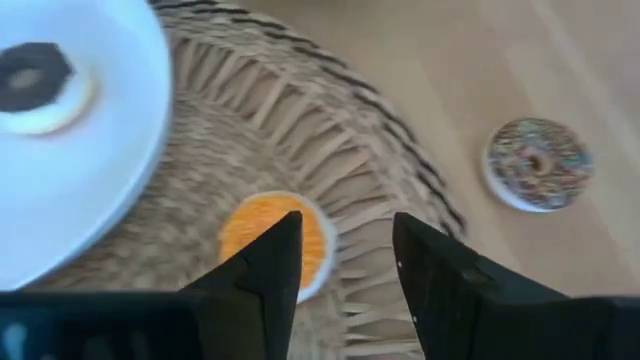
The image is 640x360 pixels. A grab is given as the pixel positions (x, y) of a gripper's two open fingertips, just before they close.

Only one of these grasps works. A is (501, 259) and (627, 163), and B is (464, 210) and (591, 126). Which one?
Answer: B

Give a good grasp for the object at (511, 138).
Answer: [[486, 113], [576, 226]]

